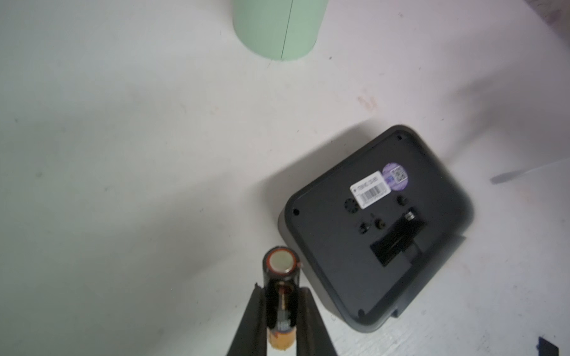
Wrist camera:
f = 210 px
Let me check the distance from pixel (283,237) to pixel (317,152). In millimeters, please. Answer in a sentence. Answer: The distance separating pixel (283,237) and pixel (317,152) is roughly 88 mm.
camera-to-pixel (441,147) minus camera-to-pixel (283,237), in millimeters? Answer in a sentence. Answer: Depth-wise, pixel (441,147) exceeds pixel (283,237) by 68 mm.
How far away from the viewer does pixel (317,152) sit, in millimeters? Answer in a sentence. Answer: In camera coordinates, pixel (317,152) has a depth of 217 mm.
Roughly how far is pixel (341,60) from pixel (303,70) in the actual scene, in millimeters? Answer in a sentence. Answer: The 3D distance between pixel (341,60) and pixel (303,70) comes to 55 mm.
For my depth test, please say which of pixel (281,230) and pixel (341,60) is the farther object. Answer in a sentence. Answer: Comparing pixel (341,60) and pixel (281,230), the more distant object is pixel (341,60).
Tell me which of pixel (303,70) and pixel (255,128) sits nearer to the lens. Answer in a sentence. Answer: For pixel (303,70) versus pixel (255,128), closer to the camera is pixel (255,128).
